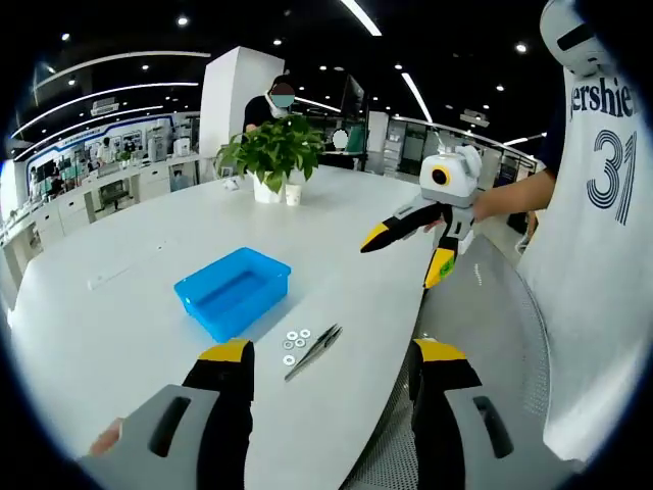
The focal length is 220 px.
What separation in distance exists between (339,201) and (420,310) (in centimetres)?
62.4

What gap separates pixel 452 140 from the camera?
4.61 meters

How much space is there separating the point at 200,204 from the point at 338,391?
81.9 centimetres

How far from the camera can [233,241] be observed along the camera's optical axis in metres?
0.51

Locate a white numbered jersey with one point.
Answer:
(592, 235)

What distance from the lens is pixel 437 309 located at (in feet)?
1.12

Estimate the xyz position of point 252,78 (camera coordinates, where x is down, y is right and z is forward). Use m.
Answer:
(-2.568, -1.168, 2.383)

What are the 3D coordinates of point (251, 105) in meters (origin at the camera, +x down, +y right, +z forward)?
(-0.974, -0.537, 1.187)

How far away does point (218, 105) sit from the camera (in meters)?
2.44

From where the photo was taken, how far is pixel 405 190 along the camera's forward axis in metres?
1.31

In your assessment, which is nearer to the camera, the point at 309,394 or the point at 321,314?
the point at 309,394

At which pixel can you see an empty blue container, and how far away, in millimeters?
(232, 291), 353 millimeters

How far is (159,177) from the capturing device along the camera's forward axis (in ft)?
6.26

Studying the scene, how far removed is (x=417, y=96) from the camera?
3.78 metres

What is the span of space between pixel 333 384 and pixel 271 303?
165 mm

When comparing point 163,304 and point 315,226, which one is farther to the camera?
point 315,226

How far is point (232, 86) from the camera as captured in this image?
7.228ft

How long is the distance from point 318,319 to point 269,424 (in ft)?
0.60

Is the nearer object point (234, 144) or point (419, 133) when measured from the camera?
point (234, 144)
